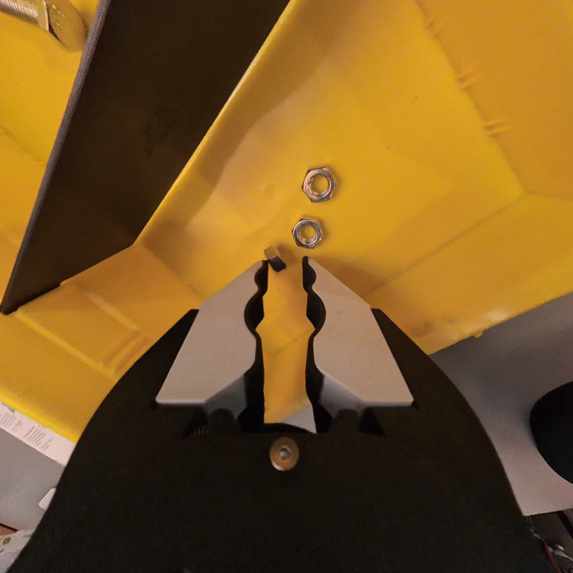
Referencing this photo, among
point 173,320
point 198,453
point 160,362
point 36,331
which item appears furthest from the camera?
point 173,320

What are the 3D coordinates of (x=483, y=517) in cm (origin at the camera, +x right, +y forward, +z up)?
(3.4, 4.1, -4.0)

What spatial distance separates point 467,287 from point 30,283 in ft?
0.620

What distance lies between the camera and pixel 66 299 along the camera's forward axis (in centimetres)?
12.0

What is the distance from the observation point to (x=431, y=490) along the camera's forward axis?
0.044 m

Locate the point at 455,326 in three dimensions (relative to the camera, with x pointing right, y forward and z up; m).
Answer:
(0.074, 0.105, -0.017)

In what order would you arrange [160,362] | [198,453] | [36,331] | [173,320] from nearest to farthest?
[198,453] → [160,362] → [36,331] → [173,320]

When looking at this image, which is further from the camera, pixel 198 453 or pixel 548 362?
pixel 548 362

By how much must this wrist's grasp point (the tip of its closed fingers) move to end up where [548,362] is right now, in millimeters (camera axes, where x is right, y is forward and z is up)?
(177, 10, -67)

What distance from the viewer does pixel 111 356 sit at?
120 mm

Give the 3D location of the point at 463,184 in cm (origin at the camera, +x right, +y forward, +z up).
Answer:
(8.8, 11.9, 5.1)

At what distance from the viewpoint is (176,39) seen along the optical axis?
0.067 metres

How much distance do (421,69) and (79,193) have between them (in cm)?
14.3

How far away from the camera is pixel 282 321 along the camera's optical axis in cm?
18.4

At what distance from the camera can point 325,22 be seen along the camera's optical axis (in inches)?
3.92

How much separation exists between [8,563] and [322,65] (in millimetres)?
1015

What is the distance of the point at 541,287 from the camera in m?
0.091

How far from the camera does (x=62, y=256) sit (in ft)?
0.341

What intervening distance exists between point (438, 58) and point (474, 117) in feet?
0.096

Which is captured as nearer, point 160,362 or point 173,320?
point 160,362

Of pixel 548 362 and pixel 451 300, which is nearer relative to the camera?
pixel 451 300

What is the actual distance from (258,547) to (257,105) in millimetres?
153

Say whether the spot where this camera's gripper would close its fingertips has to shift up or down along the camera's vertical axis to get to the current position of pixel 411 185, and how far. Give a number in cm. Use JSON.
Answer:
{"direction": "up", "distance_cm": 3.6}

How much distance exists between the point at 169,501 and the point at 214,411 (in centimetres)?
1.9

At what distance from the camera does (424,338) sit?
0.111 metres

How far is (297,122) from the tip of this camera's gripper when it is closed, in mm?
73

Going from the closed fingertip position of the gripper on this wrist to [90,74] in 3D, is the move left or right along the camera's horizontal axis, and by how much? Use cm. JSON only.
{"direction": "left", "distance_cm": 4.6}
